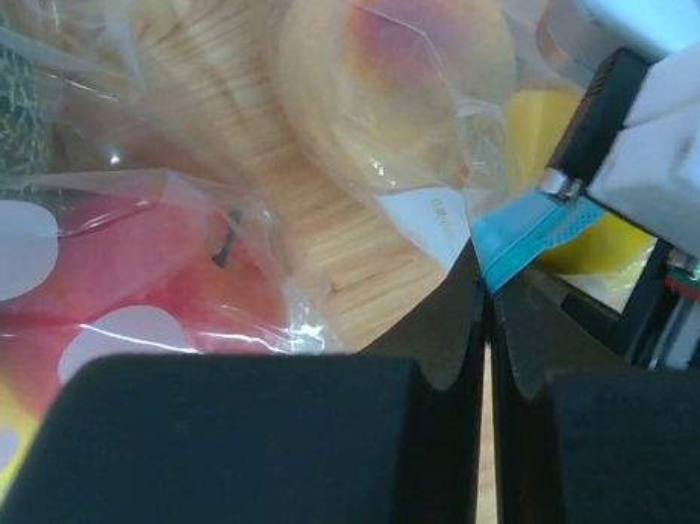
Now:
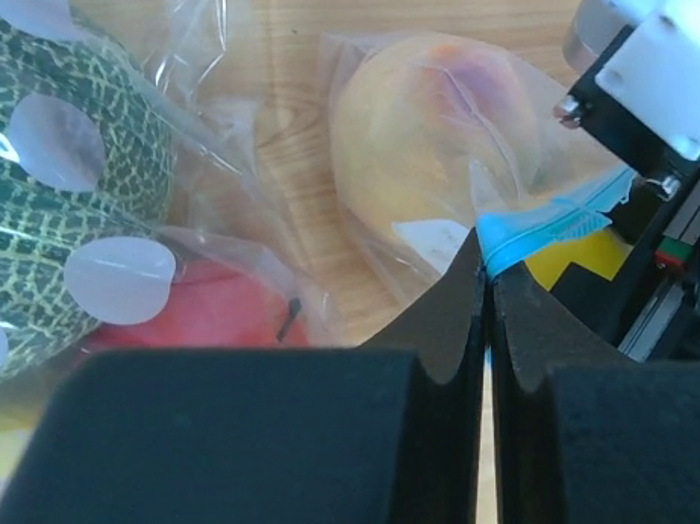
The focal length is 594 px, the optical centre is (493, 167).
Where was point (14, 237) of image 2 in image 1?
out of view
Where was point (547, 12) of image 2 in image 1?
out of view
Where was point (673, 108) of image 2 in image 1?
moved
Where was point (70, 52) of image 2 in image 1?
out of view
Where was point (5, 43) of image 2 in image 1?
out of view
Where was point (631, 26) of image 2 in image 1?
moved
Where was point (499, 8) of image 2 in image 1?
out of view
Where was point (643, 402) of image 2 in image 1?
on the gripper
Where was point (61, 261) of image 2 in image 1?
out of view
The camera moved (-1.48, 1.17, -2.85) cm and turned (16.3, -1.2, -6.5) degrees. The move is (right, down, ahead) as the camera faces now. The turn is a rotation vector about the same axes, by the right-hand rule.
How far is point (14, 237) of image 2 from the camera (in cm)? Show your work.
In image 1: out of view, so can't triangulate
Estimated depth: about 12.9 cm
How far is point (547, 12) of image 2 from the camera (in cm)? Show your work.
In image 1: out of view, so can't triangulate
Estimated depth: about 28.7 cm
